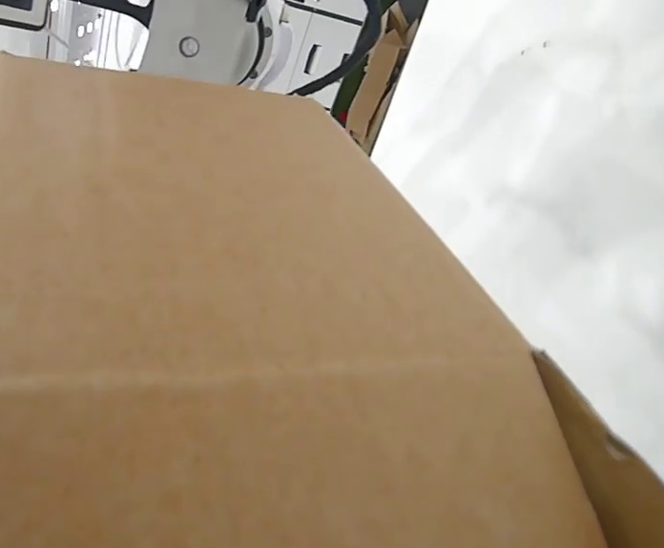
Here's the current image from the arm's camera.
depth reading for point (621, 125): 298 millimeters
distance between point (588, 290) and point (644, 94): 118 millimeters
nearer of point (464, 205) and point (2, 13): point (2, 13)
